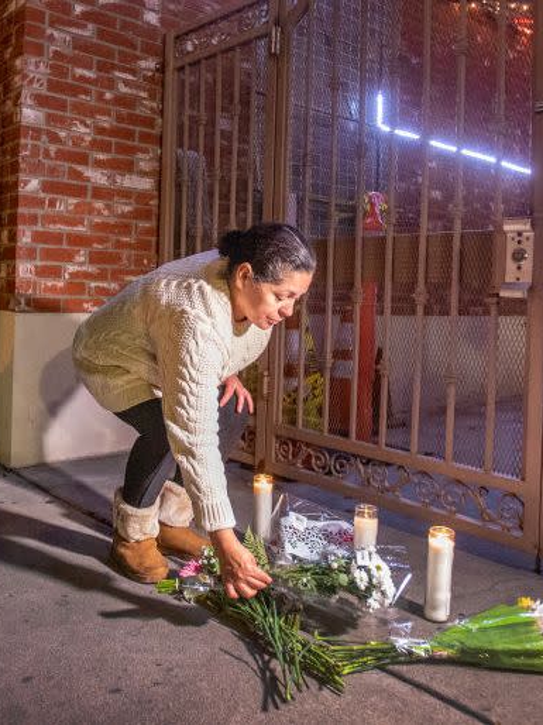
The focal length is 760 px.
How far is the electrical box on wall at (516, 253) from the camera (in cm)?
259.8
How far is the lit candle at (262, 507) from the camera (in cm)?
272.9
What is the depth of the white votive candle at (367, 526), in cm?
234.0
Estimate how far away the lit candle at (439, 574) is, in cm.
214.6
